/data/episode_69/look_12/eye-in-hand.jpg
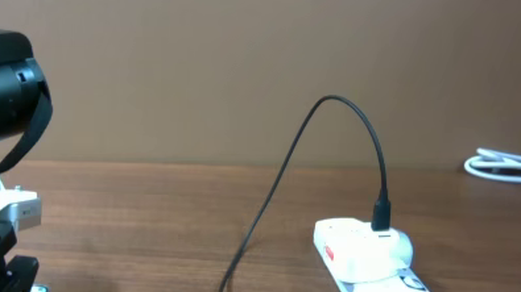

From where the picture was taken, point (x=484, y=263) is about 44.3 centimeters away.
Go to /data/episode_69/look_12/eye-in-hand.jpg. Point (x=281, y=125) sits 64.0 centimeters from the camera.
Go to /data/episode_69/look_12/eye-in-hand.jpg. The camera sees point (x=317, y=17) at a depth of 58.7 centimeters.
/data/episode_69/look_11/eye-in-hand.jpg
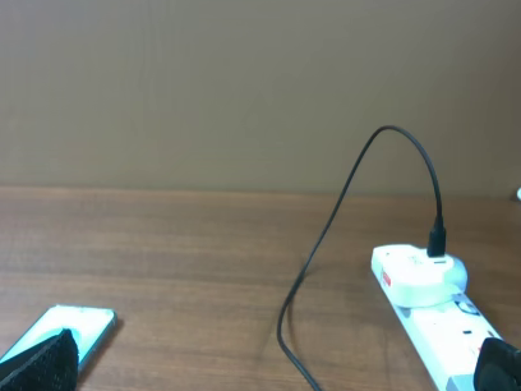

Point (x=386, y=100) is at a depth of 58.6 centimeters.
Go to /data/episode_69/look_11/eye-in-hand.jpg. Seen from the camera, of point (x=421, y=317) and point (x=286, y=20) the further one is point (x=286, y=20).
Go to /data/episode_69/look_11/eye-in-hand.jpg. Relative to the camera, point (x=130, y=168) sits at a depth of 67.0 centimeters.
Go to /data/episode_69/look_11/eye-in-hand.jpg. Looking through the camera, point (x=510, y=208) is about 58.2 centimeters away.
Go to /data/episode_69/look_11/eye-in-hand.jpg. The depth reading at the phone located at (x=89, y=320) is 37.3 centimeters.
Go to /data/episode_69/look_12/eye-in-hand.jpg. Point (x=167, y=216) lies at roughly 49.6 centimeters from the camera.
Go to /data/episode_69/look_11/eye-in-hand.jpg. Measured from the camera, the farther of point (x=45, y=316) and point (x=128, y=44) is point (x=128, y=44).
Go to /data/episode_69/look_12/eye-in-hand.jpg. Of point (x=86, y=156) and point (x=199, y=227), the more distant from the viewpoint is point (x=86, y=156).
